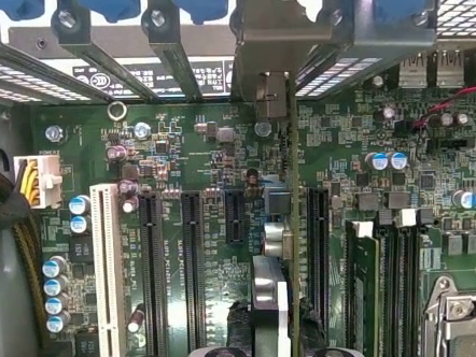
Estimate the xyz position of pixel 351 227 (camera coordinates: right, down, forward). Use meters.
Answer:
(0.055, 0.024, 0.202)

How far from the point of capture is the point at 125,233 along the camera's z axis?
0.682 ft

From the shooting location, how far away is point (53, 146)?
20.5 centimetres

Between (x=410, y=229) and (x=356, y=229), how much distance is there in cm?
2.9

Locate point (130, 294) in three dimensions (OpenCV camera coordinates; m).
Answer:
(-0.053, 0.057, 0.210)

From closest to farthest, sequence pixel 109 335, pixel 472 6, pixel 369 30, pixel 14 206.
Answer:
pixel 369 30
pixel 472 6
pixel 14 206
pixel 109 335

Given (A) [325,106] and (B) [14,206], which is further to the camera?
(A) [325,106]

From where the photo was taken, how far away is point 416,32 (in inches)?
3.92

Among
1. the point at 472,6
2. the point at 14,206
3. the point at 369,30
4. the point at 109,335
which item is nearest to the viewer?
the point at 369,30

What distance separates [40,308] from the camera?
0.670 ft

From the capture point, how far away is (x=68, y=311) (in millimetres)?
207

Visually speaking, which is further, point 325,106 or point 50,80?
point 325,106

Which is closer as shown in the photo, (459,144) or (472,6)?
(472,6)

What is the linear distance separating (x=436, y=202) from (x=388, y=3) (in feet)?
0.485

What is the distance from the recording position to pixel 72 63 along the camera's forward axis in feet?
0.416

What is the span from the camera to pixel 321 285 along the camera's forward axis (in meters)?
0.211

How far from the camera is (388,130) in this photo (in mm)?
209

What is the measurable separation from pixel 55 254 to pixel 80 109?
0.071 metres

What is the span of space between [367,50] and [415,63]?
0.100 metres

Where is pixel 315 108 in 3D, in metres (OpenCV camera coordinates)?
(0.038, -0.034, 0.208)

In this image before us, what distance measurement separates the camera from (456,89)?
0.674 ft

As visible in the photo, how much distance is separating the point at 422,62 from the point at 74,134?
0.166 m

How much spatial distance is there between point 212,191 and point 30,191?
80mm
